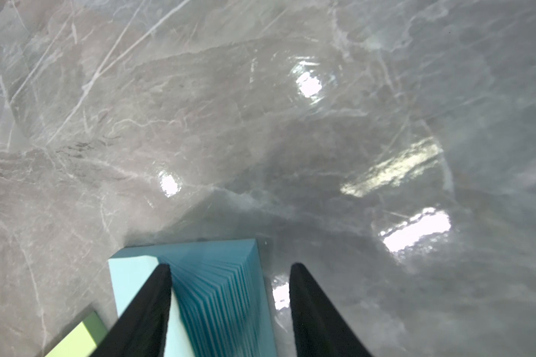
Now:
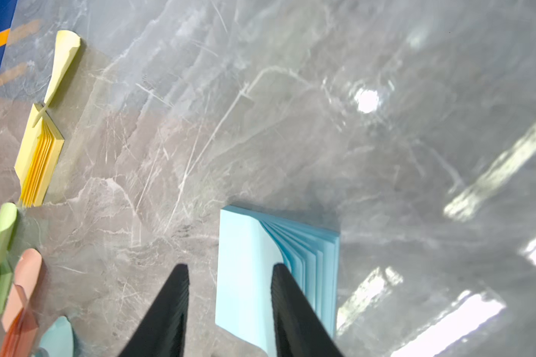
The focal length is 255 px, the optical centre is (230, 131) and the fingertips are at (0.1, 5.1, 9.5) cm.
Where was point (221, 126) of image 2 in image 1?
[169, 19]
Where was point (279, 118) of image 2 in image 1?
[256, 35]
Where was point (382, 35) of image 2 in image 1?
out of view
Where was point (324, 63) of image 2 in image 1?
out of view
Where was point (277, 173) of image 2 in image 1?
[229, 110]
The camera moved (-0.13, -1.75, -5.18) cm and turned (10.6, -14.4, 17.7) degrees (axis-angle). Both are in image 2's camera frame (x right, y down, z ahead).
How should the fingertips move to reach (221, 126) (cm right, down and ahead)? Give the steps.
Match in image 1: (169, 19)
Lens distortion: small, but non-square pixels can throw off triangulation
Estimated depth ≈ 19.2 cm
Right of the camera = (x - centre x) × depth / focal length = (221 - 230) × 19.2 / 255 = -0.7 cm
Down from the camera = (y - centre y) × depth / focal length = (126 - 131) × 19.2 / 255 = -0.4 cm
Offset = (right, down, depth) - fingertips = (-0.7, -0.4, 19.2) - (0.1, 5.1, 9.5) = (-0.8, -5.5, 9.7) cm
Between the fingers? no
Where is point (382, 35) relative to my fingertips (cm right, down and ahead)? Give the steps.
Match in image 1: out of view, so can't triangulate
Estimated depth ≈ 13.9 cm
Right of the camera ≈ 8.3 cm
Down from the camera ≈ -4.9 cm
Offset = (right, down, depth) - fingertips = (8.3, -4.9, 13.9) - (0.1, 5.1, 9.5) = (8.2, -10.0, 4.4) cm
Between the fingers? no
